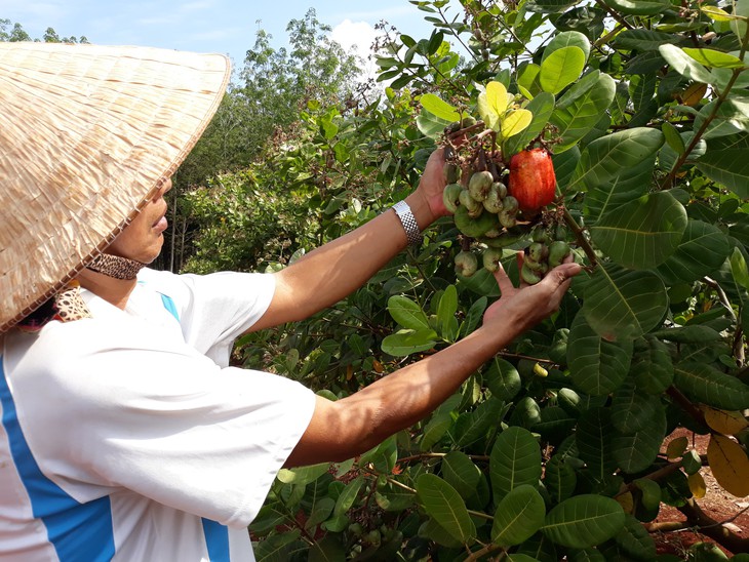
- How far does the camera sit from the cluster of cashew fruit at 504,210?
1: 1.175 metres
2: 2.246 metres
- 1: 1.175 metres
- If I drew a straight line from the red cashew apple at 531,179 to the cluster of cashew fruit at 504,210, how long would it be?
1: 0.022 metres
2: 0.042 metres
3: 0.081 metres
4: 0.156 metres
- 2: 0.042 metres
- In this image, is the green cashew apple at 474,223 over 0.6 metres away from the camera?
1: No
2: Yes
- 2: Yes
- What's the z-distance of the red cashew apple at 531,179 from the camera?
1: 1.887 metres
2: 1.167 metres
- 2: 1.167 metres
- In this photo, does the spot at 236,435 lie less than 0.5 metres from the point the shot was taken from?
1: No
2: Yes
- 1: No
- Distance of the spot at 41,469 from the lens?
1: 2.366 metres
2: 1.134 metres
- 2: 1.134 metres
- Estimate the real-world distance between the spot at 236,435 and the green cashew apple at 474,223.
1: 0.334 metres
2: 0.156 metres
- 1: 0.334 metres
